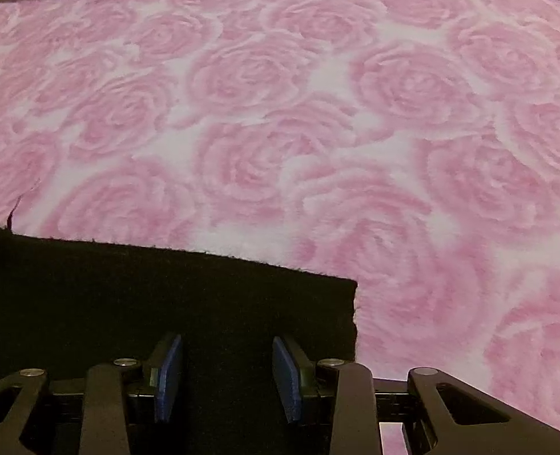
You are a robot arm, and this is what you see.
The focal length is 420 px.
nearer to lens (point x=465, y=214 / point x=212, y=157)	Point x=465, y=214
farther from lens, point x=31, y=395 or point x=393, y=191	Point x=393, y=191
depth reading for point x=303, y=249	24.5 cm
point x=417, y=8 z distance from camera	43.7 cm
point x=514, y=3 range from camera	44.1 cm
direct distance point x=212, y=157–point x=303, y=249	10.9 cm
